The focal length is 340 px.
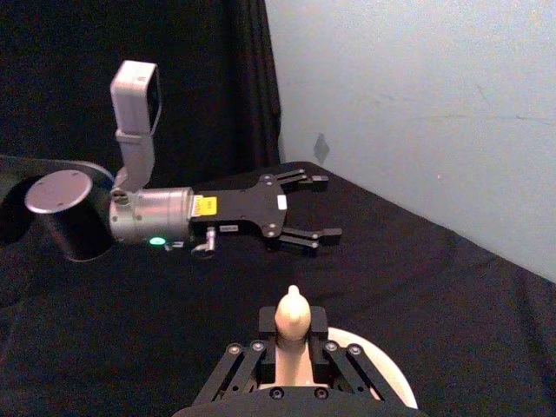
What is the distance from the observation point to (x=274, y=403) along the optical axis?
94 millimetres

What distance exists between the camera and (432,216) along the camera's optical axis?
1.779 ft

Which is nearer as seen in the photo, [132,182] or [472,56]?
[132,182]

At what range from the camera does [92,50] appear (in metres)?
0.77

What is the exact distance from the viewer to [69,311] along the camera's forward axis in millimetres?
423

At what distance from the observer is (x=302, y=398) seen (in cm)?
9.5

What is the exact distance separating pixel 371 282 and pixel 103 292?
350 millimetres

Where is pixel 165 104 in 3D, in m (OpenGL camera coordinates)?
(-0.282, 0.266, -0.870)

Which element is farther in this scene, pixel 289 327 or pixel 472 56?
pixel 472 56

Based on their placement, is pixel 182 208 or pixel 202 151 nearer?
pixel 182 208

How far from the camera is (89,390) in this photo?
321 mm

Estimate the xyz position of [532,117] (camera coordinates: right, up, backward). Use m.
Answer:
(0.281, 0.100, -0.372)

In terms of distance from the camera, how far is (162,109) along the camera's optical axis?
872 millimetres

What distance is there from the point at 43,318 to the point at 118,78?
33.8 centimetres

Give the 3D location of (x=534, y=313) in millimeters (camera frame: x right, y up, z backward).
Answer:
(268, -108, -351)

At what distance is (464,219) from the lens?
48.7 centimetres

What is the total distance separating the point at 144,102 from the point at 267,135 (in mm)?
741

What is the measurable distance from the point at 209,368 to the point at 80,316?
19.3 cm

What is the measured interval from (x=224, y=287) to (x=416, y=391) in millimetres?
248

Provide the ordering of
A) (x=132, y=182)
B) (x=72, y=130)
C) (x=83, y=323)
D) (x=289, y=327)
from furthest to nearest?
(x=72, y=130)
(x=83, y=323)
(x=132, y=182)
(x=289, y=327)

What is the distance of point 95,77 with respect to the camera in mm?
786

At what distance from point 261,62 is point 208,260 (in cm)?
59.3

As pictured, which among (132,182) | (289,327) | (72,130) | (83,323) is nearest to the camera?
(289,327)
